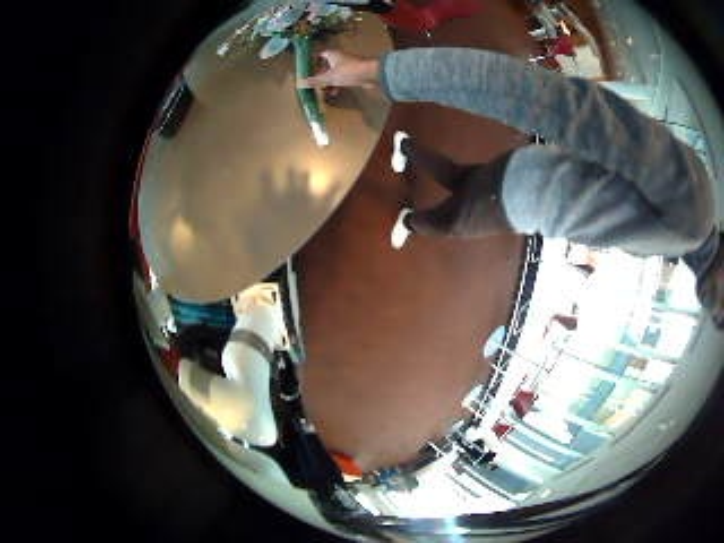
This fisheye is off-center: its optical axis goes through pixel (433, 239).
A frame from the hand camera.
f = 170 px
Input: What's the depth of the surface at x=367, y=354 in this frame? Measure in feet. No need to be exact. Just the number.
Output: 4
Input: depth check: the surface at x=442, y=320 beyond the surface at x=503, y=347? Answer yes or no.
Output: no
Input: Next, the distance between the surface at x=424, y=347 and the surface at x=442, y=320. Measure in feet. No need to be exact. Just the number.
Output: 1
Input: I need to know: is the surface at x=424, y=347 over 3.8 ft from the camera? Answer yes or no.
Output: yes
Input: what is distance of the surface at x=376, y=338 to the camera
Measure in feet. No need to be exact. Just the number.
Output: 4
Input: Estimate the distance between the camera and the surface at x=388, y=306. Measure in feet. No need to be exact. Just the number.
Output: 4
Input: I need the actual distance from the surface at x=388, y=306 to the surface at x=376, y=338, not the on-screen one. Measure in feet. No need to be exact. Just the number.
Output: 1
Input: In the actual world, the surface at x=367, y=354 is how far from the surface at x=503, y=347? Measure in feet. No need to be exact. Just the number.
Output: 8
